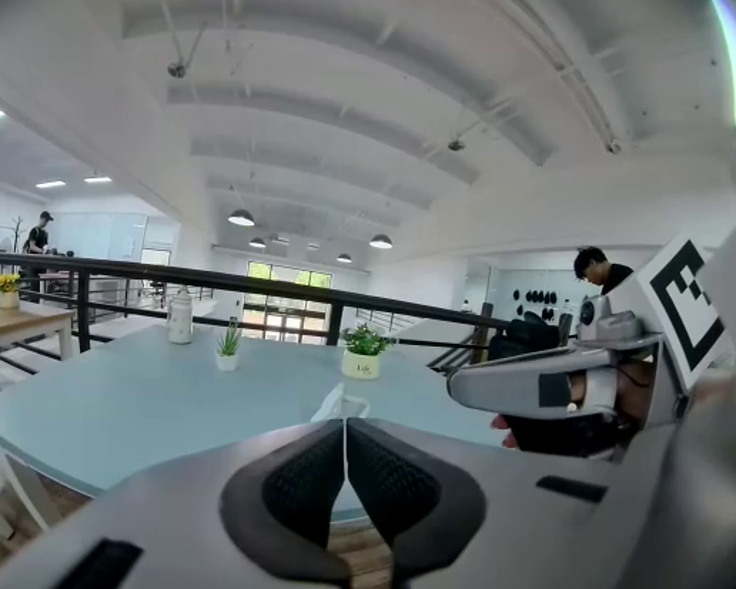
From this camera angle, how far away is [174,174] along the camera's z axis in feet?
9.52

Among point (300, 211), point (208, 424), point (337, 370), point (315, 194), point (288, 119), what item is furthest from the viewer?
point (300, 211)

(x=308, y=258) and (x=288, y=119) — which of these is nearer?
(x=288, y=119)

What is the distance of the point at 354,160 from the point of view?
396.0 cm

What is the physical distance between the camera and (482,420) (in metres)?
0.48

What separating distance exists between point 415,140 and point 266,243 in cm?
499.2

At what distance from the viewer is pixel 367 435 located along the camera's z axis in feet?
0.28

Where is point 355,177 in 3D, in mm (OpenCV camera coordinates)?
(-221, -2544, 4442)

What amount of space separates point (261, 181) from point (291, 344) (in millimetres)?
4962

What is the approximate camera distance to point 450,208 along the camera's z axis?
192.40 inches

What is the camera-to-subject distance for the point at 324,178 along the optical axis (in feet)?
14.50

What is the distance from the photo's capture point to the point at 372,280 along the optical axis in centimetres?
671.1

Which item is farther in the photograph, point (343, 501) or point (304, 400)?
point (304, 400)

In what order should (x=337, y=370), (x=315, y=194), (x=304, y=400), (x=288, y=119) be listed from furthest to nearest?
(x=315, y=194)
(x=288, y=119)
(x=337, y=370)
(x=304, y=400)

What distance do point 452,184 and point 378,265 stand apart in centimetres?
312.6

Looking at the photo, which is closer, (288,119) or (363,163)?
(288,119)

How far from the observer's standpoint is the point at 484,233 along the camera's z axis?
13.764 feet

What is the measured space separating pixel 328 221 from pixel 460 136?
4134 millimetres

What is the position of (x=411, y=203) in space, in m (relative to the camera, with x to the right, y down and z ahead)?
(1.064, -2.203, 5.073)

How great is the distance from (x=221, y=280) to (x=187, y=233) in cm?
485.2

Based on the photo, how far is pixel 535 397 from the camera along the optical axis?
0.310ft

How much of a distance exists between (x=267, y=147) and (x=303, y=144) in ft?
2.35

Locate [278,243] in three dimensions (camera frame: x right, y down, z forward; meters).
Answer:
(-2.743, -1.651, 6.346)
